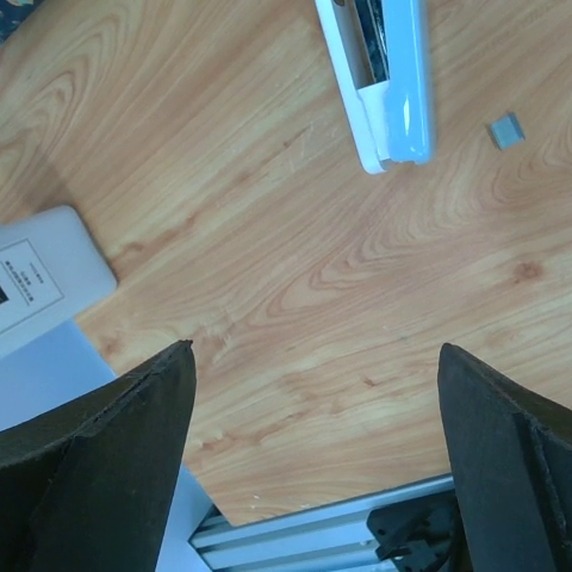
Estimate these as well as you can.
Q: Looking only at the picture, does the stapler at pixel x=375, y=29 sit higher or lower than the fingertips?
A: higher
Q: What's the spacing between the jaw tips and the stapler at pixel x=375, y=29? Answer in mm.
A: 173
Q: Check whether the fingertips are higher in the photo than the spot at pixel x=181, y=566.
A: yes
